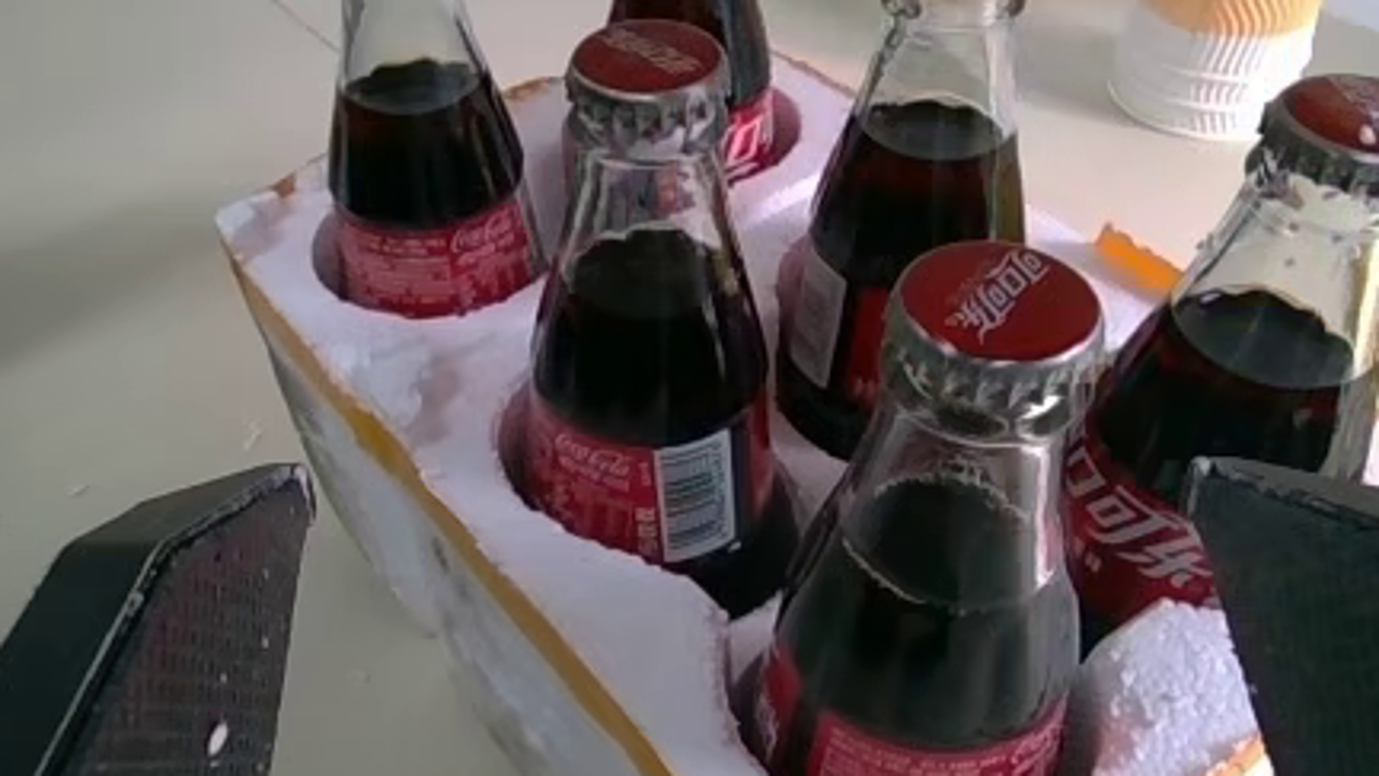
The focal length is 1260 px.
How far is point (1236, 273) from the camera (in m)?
0.206
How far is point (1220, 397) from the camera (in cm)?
21.0
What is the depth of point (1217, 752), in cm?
20.0
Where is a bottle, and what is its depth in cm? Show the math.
Position in the image: (1259, 362)
Endpoints: (1159, 308), (1369, 434)
Apparent size = sqrt((1369 - 1159)^2 + (434 - 308)^2) = 245 px
True size: about 4.2 cm
Distance = focal length * true size / apparent size = 1260 * 4.2 / 245 = 21.6 cm
